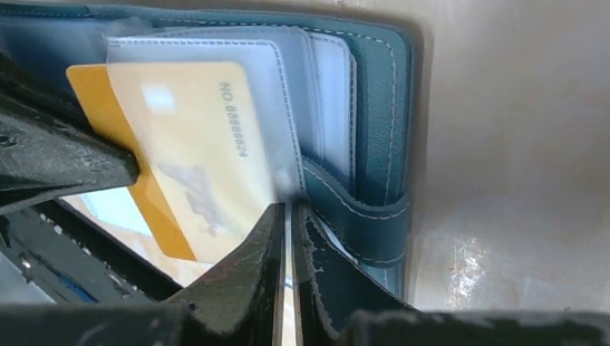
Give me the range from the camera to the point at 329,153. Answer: About 0.126 m.
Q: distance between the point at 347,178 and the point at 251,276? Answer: About 0.046 m.
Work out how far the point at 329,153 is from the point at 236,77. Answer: About 0.031 m.
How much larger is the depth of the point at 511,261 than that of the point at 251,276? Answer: About 0.030 m.
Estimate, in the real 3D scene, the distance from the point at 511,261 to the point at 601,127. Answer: About 0.042 m.
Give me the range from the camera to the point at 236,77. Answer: About 0.123 m.
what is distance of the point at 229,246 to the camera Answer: About 0.169 m.
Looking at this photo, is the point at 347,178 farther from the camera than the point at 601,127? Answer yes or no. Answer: Yes.
